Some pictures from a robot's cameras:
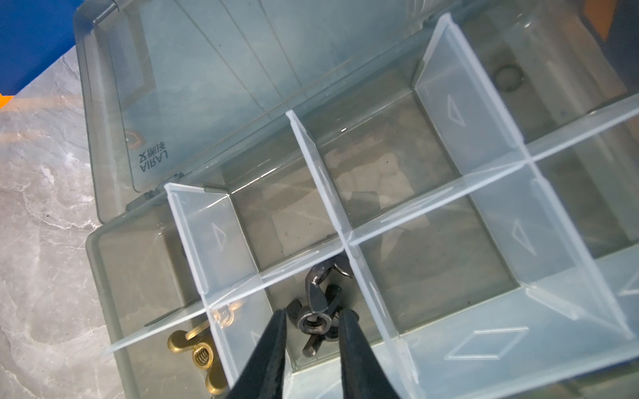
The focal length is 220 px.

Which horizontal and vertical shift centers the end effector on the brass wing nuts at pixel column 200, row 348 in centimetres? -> left: 7.7, down: 7.4
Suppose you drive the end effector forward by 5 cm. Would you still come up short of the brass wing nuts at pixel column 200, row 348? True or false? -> False.
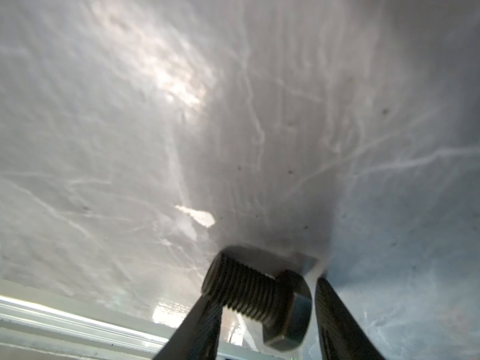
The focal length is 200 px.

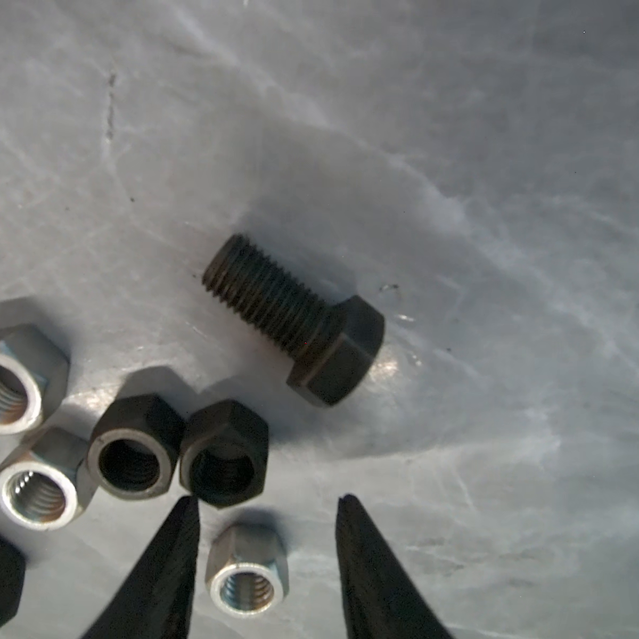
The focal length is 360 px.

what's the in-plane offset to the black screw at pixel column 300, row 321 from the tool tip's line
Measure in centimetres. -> right: 0.8, up: 5.0
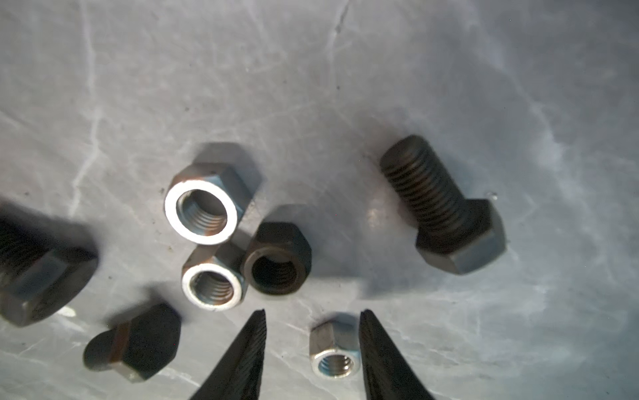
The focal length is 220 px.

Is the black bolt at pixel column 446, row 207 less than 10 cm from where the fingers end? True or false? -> True.
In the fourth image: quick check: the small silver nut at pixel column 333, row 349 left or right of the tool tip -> right
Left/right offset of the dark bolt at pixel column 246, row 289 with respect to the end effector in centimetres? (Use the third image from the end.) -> left: 0.7
